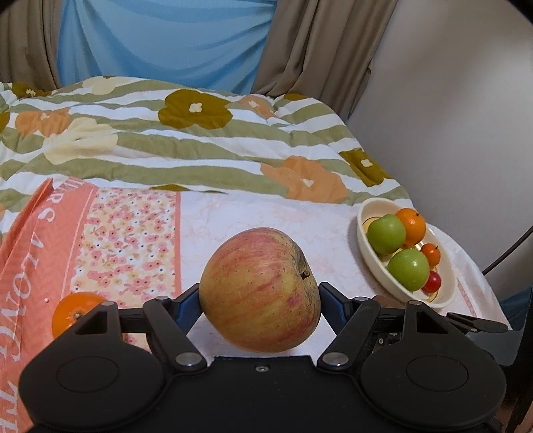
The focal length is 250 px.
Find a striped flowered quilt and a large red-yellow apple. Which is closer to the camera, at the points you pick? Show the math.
Striped flowered quilt: at (187, 140), depth ≈ 67.5 cm
Large red-yellow apple: at (260, 289), depth ≈ 10.8 cm
Depths: 10.8 < 67.5
Answer: large red-yellow apple
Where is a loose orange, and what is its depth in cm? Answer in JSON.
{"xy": [75, 311], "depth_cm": 12.5}
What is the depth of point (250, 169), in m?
0.675
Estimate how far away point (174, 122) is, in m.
0.729
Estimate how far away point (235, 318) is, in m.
0.111
